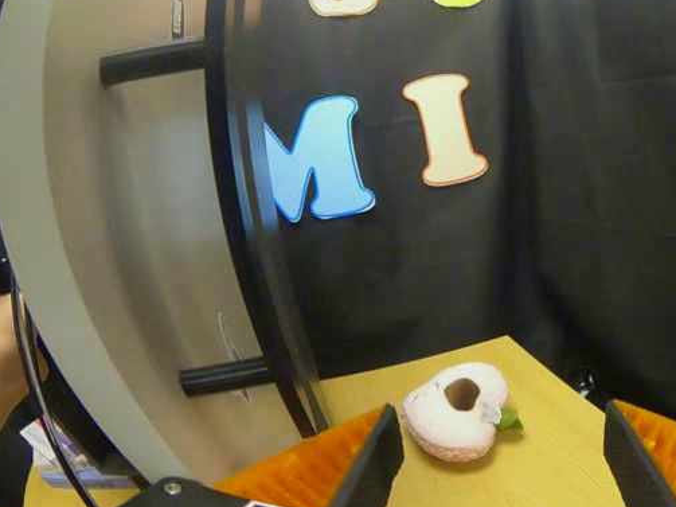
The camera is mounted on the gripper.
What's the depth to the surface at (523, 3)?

Close to 90.4 centimeters.

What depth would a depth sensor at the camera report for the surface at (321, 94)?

About 92.8 centimeters from the camera.

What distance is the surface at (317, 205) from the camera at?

Depth: 93.2 centimeters.

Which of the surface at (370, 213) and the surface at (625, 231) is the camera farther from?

The surface at (370, 213) lies farther out.

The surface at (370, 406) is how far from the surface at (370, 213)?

That's roughly 47.1 centimeters.

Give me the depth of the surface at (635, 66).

About 62.9 centimeters.

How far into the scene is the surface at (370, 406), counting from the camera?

70.1 centimeters.

